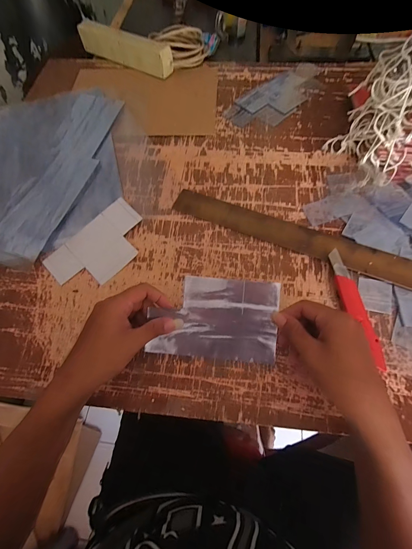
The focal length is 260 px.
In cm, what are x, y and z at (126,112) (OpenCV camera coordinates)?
(-17.2, -35.1, 56.8)

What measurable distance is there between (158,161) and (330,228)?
0.344 metres

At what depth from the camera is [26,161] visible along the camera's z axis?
51.5 centimetres

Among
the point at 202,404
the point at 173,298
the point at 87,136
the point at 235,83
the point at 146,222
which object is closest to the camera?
the point at 202,404

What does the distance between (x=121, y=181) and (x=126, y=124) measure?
0.500 ft

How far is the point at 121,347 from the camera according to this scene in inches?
11.88

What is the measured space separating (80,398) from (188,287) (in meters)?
0.177

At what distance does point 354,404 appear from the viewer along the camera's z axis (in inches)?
9.86

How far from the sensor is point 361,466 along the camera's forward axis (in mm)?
277

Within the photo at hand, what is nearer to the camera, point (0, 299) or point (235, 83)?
point (0, 299)

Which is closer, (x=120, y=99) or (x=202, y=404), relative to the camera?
(x=202, y=404)

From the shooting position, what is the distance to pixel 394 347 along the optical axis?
36.0 cm

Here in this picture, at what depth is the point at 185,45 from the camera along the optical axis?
2.041ft

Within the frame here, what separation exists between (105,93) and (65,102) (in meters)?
0.089

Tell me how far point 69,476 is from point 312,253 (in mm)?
1269

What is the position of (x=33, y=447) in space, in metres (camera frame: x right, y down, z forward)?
(-0.182, 0.183, 0.278)

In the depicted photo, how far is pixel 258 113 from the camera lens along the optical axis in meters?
0.561

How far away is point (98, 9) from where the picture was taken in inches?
58.46

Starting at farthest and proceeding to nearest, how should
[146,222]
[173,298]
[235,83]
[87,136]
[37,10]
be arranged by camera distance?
[37,10] > [235,83] > [87,136] > [146,222] > [173,298]

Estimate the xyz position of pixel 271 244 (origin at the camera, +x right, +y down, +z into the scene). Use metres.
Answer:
(0.108, -0.050, 0.433)

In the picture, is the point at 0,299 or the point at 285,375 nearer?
the point at 285,375

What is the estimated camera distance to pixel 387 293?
38.4 centimetres

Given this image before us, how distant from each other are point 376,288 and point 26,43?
1449 mm
